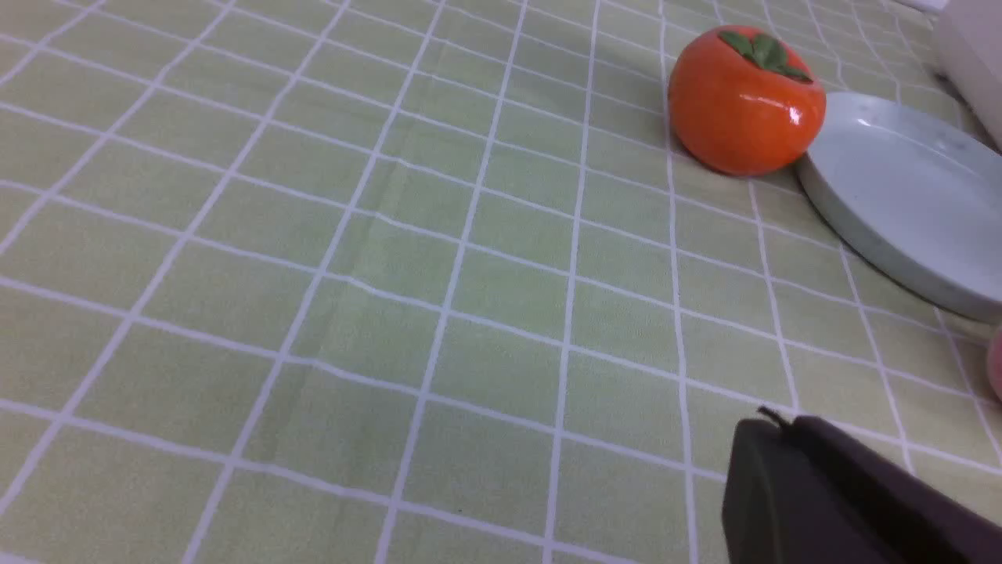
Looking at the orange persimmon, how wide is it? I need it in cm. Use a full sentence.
Measured across, the orange persimmon comes to 7.9 centimetres.
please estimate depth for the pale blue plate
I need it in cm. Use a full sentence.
Seen from the camera, the pale blue plate lies at a depth of 41.3 centimetres.
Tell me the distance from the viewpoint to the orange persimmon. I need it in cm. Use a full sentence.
The camera sees the orange persimmon at a depth of 33.8 centimetres.
